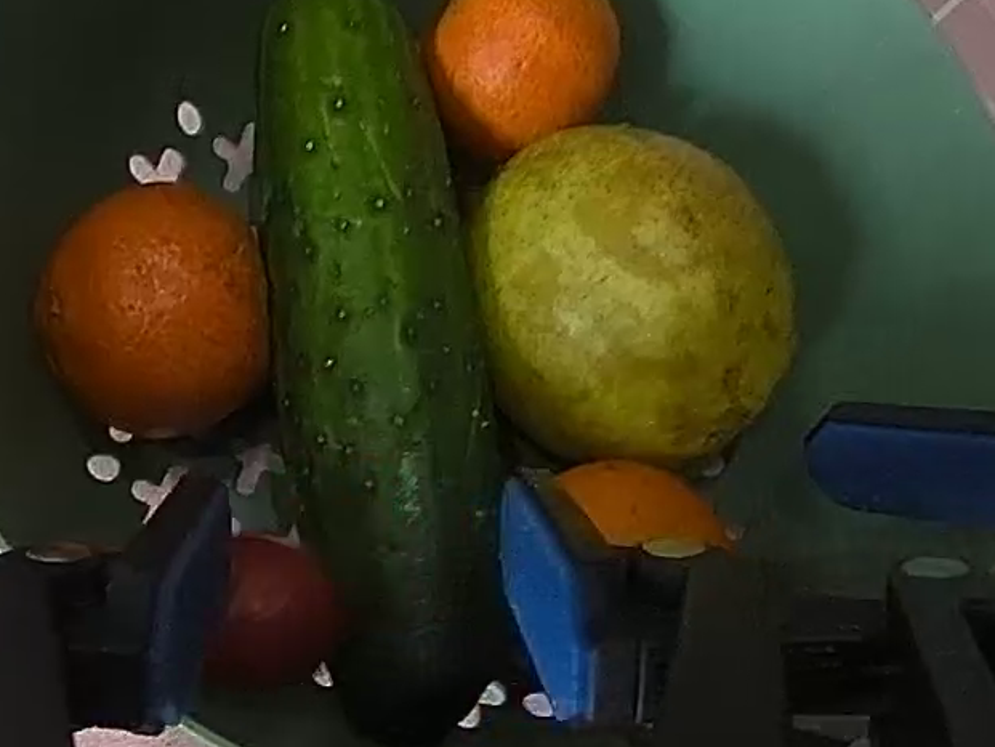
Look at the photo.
Hey, can you tell me if the orange @ [148, 298] is wider than 22 mm?
yes
Would a person carrying the green colander over to the red tomato @ [281, 611] have to move it toward the right or the left side of the photo?
right
In relation to the cucumber, is the orange @ [148, 298] right or left in the image?
left
Which direction in the image, down or up, should the green colander be moved toward the red tomato @ [281, 611]?
down
